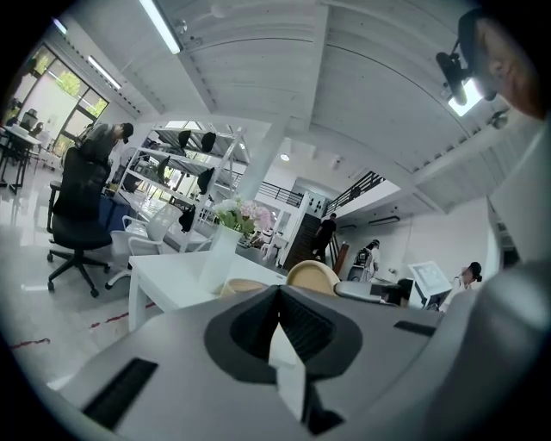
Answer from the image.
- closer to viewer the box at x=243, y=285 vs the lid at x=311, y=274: The lid
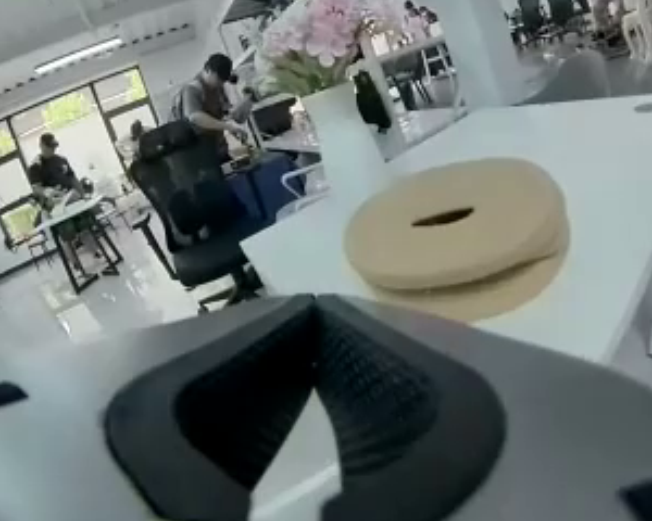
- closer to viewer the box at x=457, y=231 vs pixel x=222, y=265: The box at x=457, y=231
